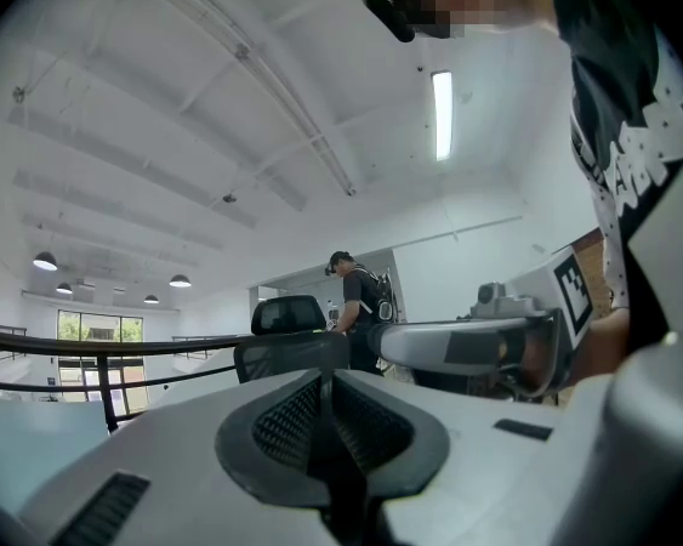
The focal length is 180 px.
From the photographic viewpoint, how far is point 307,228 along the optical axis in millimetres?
3760

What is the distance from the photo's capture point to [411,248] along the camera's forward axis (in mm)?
2966

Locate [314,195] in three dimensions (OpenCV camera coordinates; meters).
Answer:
(-0.548, -1.644, 3.699)

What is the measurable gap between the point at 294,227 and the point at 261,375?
3583mm

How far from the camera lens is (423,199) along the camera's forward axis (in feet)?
9.762

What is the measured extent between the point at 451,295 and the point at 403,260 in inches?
37.66

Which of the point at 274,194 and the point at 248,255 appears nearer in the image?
the point at 274,194

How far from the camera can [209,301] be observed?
4.824 m

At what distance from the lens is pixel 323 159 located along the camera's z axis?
2520mm

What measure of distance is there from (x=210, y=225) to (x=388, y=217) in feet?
13.498

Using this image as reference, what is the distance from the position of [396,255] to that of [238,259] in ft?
12.977

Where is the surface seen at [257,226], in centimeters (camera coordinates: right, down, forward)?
(-213.2, -122.2, 434.1)

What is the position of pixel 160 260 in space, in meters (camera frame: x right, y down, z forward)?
(-5.306, -0.435, 3.948)

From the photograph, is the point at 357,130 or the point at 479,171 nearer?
the point at 357,130

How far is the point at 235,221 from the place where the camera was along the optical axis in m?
3.794

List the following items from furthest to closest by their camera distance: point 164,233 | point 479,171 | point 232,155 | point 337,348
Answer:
point 164,233 → point 479,171 → point 232,155 → point 337,348

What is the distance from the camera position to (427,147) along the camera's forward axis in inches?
100.04

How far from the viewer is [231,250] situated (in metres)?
4.639

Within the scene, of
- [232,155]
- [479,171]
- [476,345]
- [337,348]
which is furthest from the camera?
[479,171]

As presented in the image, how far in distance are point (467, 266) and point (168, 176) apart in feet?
17.400

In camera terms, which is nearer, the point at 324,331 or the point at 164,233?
the point at 324,331

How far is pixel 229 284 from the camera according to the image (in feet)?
14.756

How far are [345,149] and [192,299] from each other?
6.643 metres
